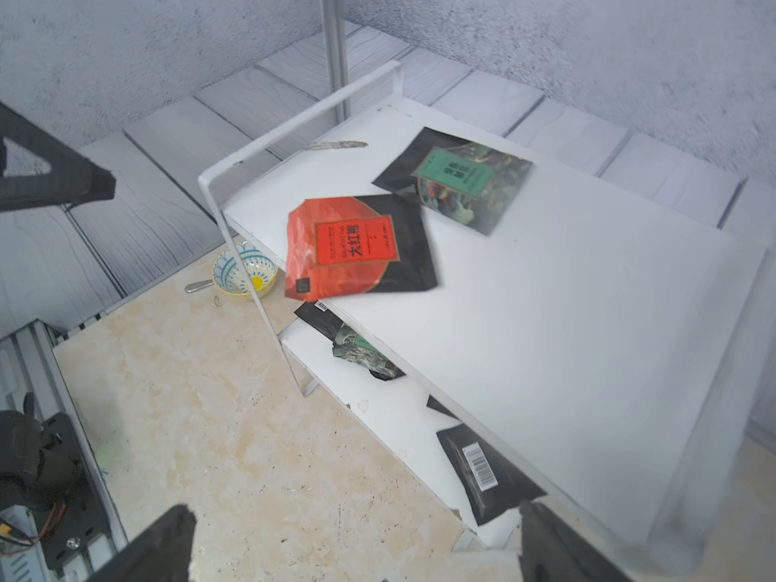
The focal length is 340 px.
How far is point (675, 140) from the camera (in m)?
0.387
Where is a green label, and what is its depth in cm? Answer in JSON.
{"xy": [451, 169], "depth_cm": 24.0}
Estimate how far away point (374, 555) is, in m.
0.408
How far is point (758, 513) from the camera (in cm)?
40.5
